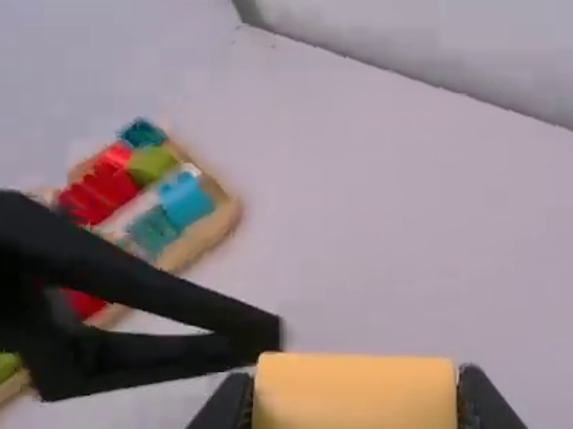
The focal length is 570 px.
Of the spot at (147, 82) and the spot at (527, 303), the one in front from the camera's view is the spot at (527, 303).
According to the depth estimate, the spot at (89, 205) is 54.3 centimetres from the camera.
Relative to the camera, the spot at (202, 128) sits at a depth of 62.1 centimetres.
